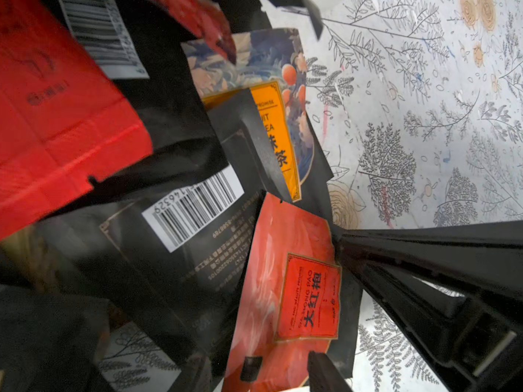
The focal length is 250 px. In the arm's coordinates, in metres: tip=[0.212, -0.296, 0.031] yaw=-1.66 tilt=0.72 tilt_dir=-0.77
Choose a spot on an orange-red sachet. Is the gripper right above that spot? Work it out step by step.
Orange-red sachet: pixel (284, 303)
Going straight down, the gripper lands at: (242, 354)
Error right in the picture ≈ 0.019 m
Error up in the picture ≈ 0.018 m
Picture right, in the arm's axes = (cos(yaw), sin(yaw)) = (cos(-1.66), sin(-1.66)) = (-0.089, -0.996)
Picture up, in the arm's axes = (-sin(yaw), cos(yaw)) = (0.996, -0.089)
Move = error right · picture right + error up · picture up = 0.019 · (-0.089, -0.996) + 0.018 · (0.996, -0.089) = (0.016, -0.021) m
Goal = tip + move = (0.212, -0.296) + (0.016, -0.021) = (0.228, -0.317) m
Distance to move = √(0.016² + (-0.021)²) = 0.026 m
Lined up (within 0.02 m)? 0.026 ≥ 0.02, so no
